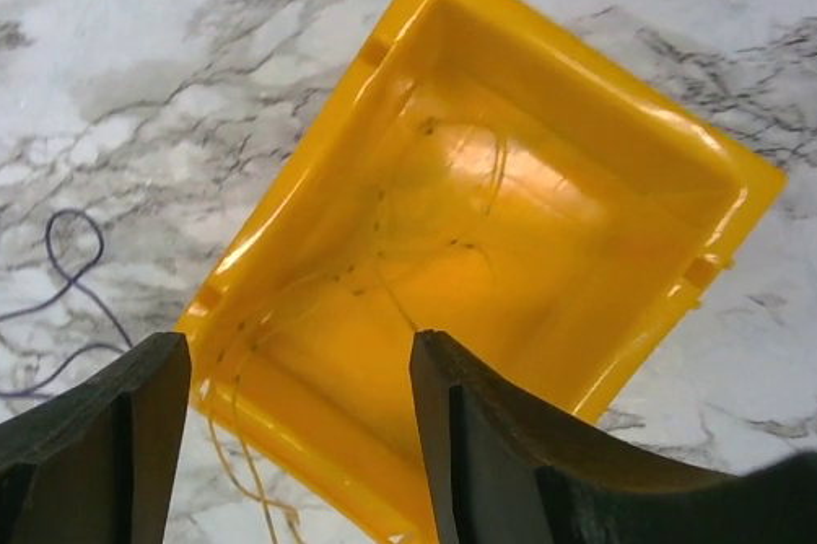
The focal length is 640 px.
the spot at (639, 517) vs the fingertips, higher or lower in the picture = lower
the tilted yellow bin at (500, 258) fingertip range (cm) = 13.6
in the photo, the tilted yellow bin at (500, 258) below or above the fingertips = above
